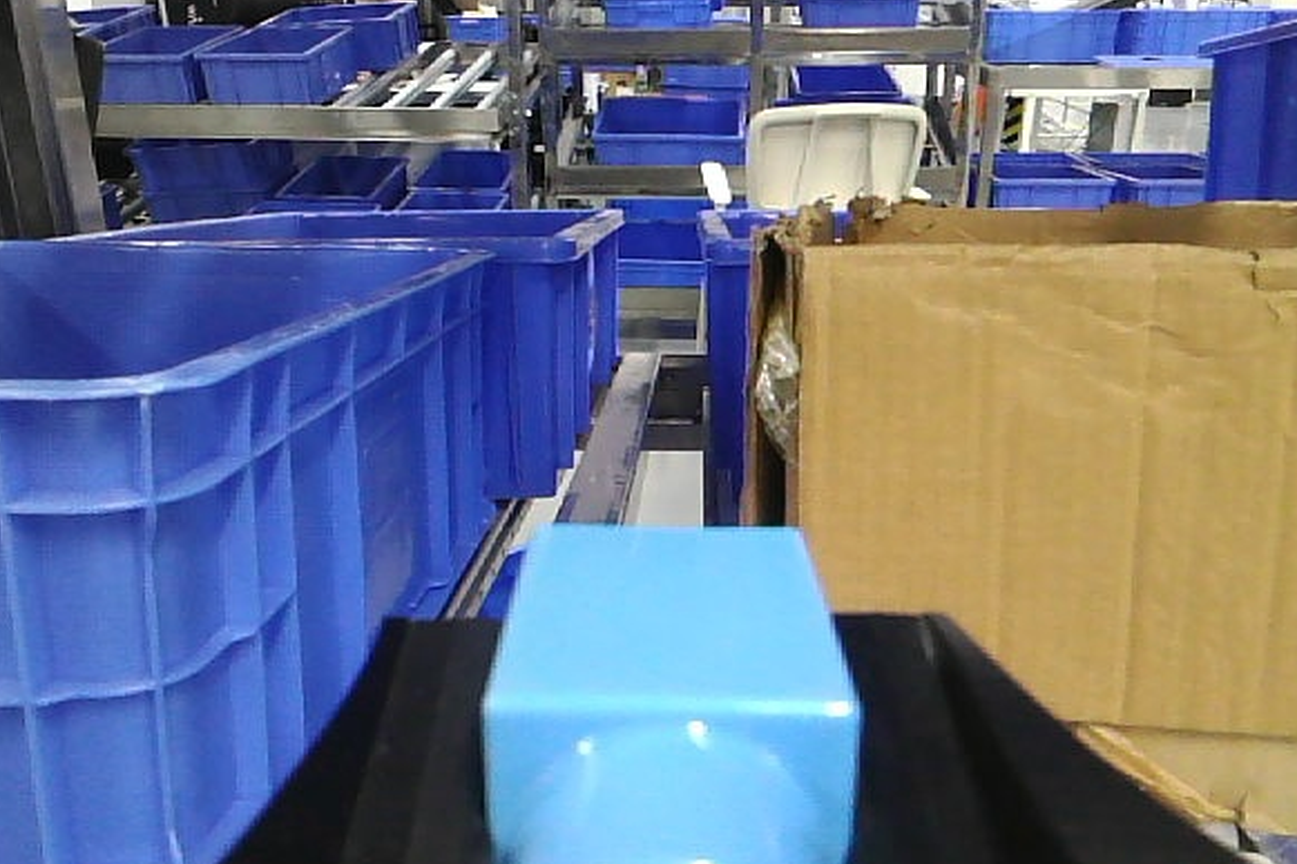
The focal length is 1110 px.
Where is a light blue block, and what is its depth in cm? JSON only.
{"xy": [673, 711], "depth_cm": 8.3}
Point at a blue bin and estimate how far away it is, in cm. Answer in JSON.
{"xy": [300, 65], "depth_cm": 272.2}
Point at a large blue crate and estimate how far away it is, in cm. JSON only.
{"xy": [197, 490], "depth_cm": 27.1}
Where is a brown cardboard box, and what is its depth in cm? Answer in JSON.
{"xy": [1086, 438], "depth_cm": 34.0}
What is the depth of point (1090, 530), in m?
0.345
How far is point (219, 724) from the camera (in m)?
0.303
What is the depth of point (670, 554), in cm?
10.4
